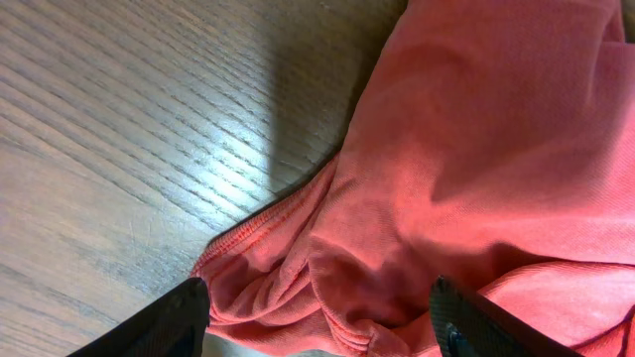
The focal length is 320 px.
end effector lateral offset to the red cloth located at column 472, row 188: 5.4 cm right
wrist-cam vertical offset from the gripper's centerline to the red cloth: 2.1 cm up
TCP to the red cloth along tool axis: 2.8 cm
